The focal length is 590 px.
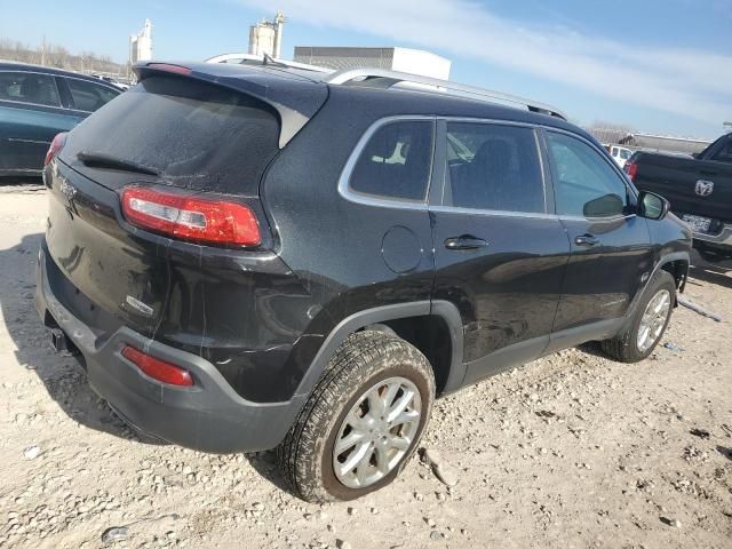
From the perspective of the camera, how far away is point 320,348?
2.26 metres

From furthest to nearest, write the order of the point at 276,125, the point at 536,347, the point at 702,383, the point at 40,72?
the point at 40,72
the point at 702,383
the point at 536,347
the point at 276,125

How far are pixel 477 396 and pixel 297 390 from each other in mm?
1841

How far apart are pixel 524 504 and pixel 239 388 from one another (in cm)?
156

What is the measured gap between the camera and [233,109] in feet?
7.52

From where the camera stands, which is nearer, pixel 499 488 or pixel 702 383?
pixel 499 488

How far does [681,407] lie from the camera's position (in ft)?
13.3

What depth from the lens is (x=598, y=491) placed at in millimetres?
3010

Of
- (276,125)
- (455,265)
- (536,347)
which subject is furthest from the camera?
(536,347)

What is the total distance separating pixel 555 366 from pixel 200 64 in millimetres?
3237

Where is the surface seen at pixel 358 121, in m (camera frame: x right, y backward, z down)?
(-0.03, -2.38, -0.61)

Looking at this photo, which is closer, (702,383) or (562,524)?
(562,524)

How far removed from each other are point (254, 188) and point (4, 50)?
76079 millimetres

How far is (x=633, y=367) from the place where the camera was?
15.2ft

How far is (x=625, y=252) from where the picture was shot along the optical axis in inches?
153

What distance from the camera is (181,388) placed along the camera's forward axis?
2084mm

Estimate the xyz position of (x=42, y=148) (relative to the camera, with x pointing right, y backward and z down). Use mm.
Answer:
(-3999, -7344, -1564)

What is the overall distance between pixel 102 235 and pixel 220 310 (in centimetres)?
63

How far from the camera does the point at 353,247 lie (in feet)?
7.46

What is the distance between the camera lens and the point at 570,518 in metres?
2.78

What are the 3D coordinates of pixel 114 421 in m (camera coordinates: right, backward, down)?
(-1.26, -2.97, 0.73)

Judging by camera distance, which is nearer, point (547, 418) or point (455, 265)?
point (455, 265)

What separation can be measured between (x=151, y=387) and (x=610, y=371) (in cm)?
355
